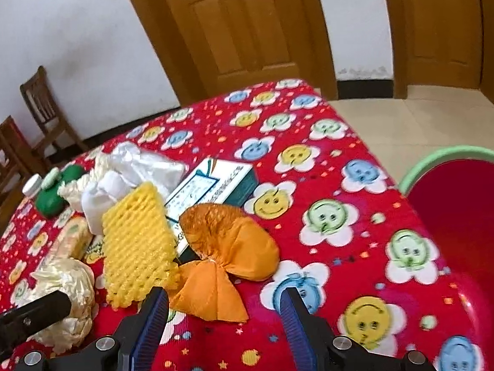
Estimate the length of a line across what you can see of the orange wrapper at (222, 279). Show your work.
True span ≈ 6.3 cm
Edges: (214, 321), (236, 207)
Apparent span = √((236 - 214)² + (321 - 207)²) = 116 px
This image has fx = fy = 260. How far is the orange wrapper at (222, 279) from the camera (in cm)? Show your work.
Depth = focal length · true span / apparent span = 260 · 6.3 / 116 = 14.1 cm
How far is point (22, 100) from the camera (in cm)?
156.2
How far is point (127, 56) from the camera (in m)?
1.313
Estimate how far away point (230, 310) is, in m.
0.135
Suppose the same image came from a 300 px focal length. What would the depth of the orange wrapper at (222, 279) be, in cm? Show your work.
Depth = focal length · true span / apparent span = 300 · 6.3 / 116 = 16.3 cm
